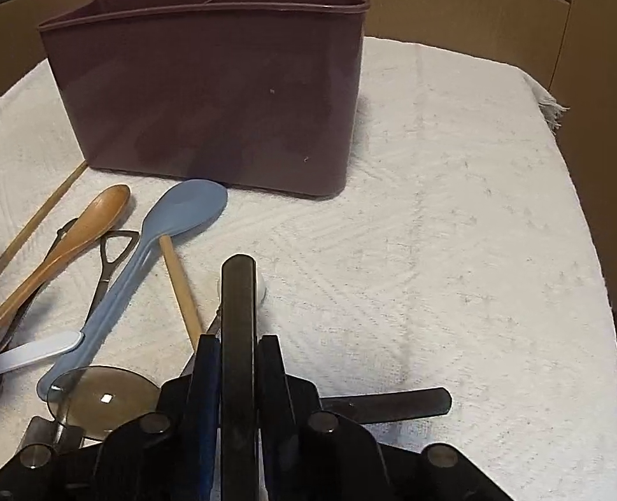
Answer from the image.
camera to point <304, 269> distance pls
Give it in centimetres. Roughly 19.4 centimeters.
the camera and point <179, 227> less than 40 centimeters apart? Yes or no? Yes.
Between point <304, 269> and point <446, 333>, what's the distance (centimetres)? Roughly 7.7 centimeters.
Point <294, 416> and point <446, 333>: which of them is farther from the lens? Point <446, 333>.
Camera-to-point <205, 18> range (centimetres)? Roughly 14.3 centimeters.
